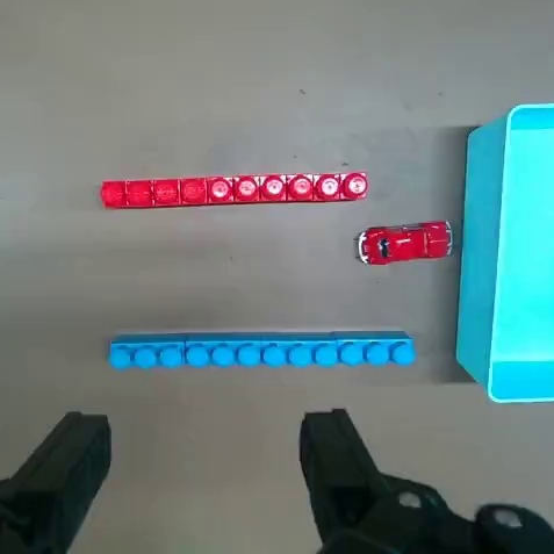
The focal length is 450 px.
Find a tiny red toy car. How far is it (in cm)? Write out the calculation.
Pixel: (380, 245)
Endpoints: (358, 247), (452, 238)
Size in pixels = √((452 − 358)² + (247 − 238)²) = 94 px
Physical size ≈ 11.0 cm
Depth = focal length × physical size / size in pixels = 450 × 11.0 / 94 = 52.7 cm
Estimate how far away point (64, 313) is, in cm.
59.5
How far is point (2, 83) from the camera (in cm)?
54.5
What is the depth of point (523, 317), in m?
0.580
